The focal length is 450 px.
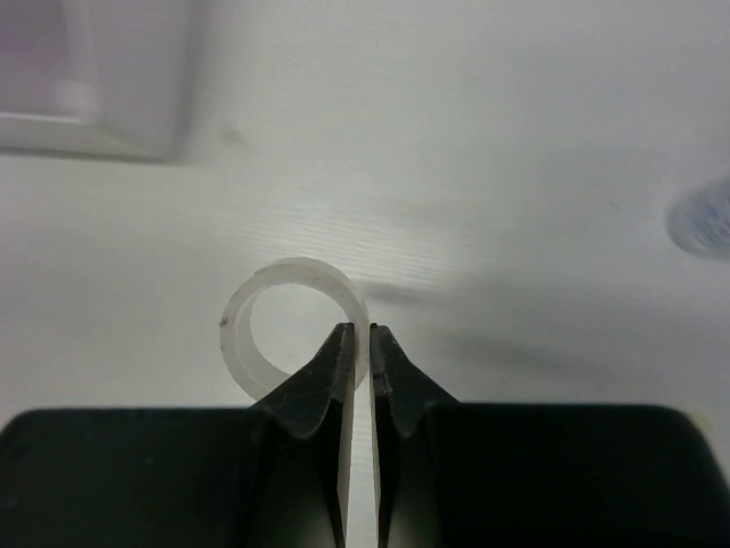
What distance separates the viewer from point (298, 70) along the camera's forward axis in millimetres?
276

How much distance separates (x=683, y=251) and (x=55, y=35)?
1.272 feet

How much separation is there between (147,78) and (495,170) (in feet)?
0.680

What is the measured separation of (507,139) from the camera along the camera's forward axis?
247 millimetres

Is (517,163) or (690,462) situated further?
(517,163)

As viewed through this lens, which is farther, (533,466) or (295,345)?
(295,345)

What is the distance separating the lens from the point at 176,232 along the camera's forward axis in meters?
0.287

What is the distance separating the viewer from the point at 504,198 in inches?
9.67

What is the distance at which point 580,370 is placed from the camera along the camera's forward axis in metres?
0.232

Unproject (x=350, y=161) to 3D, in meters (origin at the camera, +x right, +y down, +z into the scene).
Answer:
(-0.006, -0.065, 0.265)

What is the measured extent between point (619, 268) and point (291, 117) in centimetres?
20.5

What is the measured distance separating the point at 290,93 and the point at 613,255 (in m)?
0.207

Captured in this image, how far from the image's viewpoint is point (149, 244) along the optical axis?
0.290 m

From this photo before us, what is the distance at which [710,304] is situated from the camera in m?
0.222

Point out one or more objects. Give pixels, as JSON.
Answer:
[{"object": "translucent white tape roll", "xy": [253, 311]}]

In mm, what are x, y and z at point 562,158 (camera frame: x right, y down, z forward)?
(109, -61, 240)

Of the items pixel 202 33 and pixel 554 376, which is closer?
pixel 554 376

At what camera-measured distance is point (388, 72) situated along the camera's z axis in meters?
0.264
